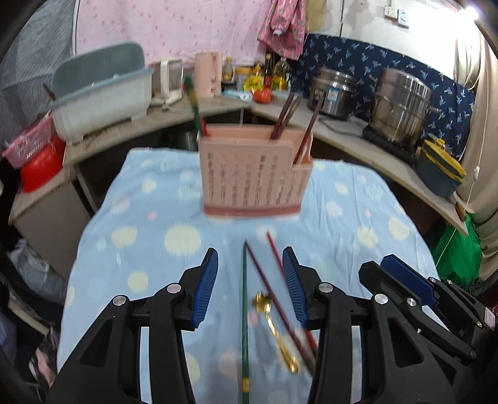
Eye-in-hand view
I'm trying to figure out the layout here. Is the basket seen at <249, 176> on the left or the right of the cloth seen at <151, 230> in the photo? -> Right.
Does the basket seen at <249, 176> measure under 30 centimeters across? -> Yes.
